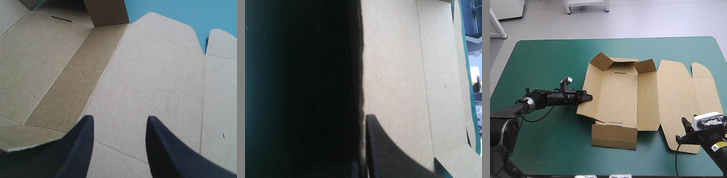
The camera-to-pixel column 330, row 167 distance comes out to 6 centimeters.
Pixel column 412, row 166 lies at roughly 6 centimeters from the camera.
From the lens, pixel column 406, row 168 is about 6 centimeters away.
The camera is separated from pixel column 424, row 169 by 6 centimeters.
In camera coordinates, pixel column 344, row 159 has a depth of 7 centimeters.
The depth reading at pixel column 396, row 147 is 8 centimeters.
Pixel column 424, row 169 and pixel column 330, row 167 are 3 centimeters apart.
